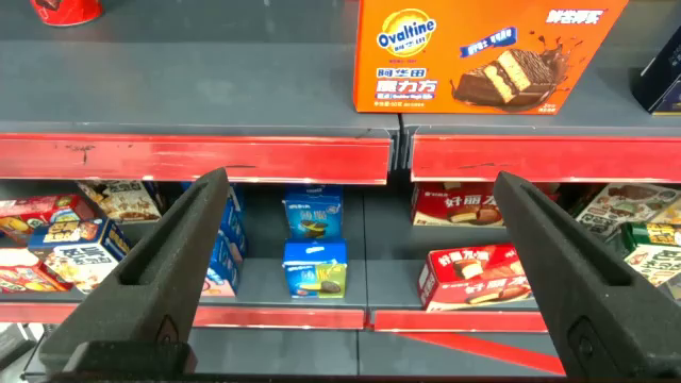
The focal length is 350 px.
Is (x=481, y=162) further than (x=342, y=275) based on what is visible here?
No

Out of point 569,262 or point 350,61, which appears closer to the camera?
point 569,262

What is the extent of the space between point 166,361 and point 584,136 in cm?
30.5

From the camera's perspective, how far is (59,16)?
13.91 inches

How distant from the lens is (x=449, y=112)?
271 mm

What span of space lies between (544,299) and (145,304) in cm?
9.9

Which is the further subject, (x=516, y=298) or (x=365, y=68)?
(x=516, y=298)

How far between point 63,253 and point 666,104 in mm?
673

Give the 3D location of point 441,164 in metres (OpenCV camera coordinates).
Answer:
(0.080, -0.022, 0.271)

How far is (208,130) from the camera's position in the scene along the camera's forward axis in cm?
26.8

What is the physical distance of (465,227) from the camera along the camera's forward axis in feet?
2.117

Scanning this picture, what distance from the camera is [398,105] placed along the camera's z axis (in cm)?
26.8

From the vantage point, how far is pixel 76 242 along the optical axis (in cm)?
45.4

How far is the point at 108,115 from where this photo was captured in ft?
0.897

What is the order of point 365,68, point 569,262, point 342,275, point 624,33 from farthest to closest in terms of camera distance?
point 342,275
point 624,33
point 365,68
point 569,262

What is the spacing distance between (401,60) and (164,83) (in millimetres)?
205

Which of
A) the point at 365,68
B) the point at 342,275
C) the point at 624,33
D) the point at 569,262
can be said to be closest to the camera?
the point at 569,262

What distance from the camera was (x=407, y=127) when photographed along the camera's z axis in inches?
10.39

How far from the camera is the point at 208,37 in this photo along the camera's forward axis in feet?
1.152

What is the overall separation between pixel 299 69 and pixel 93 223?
37.3 centimetres

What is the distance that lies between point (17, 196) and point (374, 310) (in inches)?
24.12

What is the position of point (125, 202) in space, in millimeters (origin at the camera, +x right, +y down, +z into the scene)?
(-372, 17, 603)

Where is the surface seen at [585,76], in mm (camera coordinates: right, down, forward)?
(222, -105, 309)
